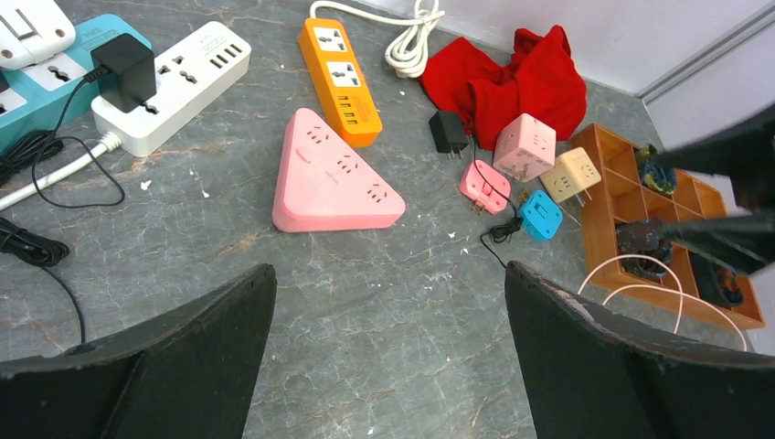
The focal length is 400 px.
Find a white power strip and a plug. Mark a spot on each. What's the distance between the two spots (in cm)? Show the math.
White power strip: at (203, 64), depth ~ 37.4 cm
Plug: at (451, 139), depth ~ 49.5 cm
Offset across the image ~ 25.7 cm
Depth offset = 49.5 - 37.4 = 12.1 cm
Distance = sqrt(offset across the image**2 + depth offset**2) = sqrt(25.7**2 + 12.1**2) = 28.4 cm
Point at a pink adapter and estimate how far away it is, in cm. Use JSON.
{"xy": [334, 196], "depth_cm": 37.0}
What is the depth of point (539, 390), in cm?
11.3
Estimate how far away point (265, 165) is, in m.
0.40
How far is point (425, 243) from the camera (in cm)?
44.6
